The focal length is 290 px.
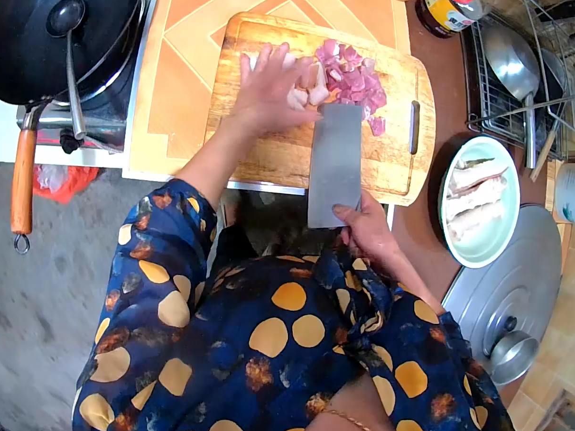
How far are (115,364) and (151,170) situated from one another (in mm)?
337

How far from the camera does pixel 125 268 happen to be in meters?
0.246

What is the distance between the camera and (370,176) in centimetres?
46.7

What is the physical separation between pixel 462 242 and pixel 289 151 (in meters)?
0.380

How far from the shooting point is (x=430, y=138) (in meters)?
0.479

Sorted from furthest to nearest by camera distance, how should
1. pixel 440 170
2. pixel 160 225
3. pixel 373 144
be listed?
1. pixel 440 170
2. pixel 373 144
3. pixel 160 225

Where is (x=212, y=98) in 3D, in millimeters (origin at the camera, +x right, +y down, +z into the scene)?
(-110, -176, 406)

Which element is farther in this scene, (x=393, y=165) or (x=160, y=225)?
(x=393, y=165)

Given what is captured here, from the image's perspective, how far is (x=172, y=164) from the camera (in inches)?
16.88

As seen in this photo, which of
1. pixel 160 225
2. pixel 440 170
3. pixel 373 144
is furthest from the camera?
pixel 440 170

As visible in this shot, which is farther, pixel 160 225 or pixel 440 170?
pixel 440 170

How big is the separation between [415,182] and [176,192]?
39.6 centimetres

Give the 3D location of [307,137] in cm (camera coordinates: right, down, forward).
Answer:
(3.3, -12.1, 44.7)

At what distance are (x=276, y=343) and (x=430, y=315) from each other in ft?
0.506

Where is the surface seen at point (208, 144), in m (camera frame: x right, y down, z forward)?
(-0.098, -0.089, 0.349)

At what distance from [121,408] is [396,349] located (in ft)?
0.705

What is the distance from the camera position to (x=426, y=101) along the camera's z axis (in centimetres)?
46.9

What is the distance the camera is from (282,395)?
17.2cm

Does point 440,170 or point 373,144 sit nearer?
point 373,144

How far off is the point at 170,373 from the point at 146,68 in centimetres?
44.8

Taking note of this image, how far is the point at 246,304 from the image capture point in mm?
236

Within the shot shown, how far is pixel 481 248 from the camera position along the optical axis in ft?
1.651

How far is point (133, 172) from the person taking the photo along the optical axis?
41.6cm
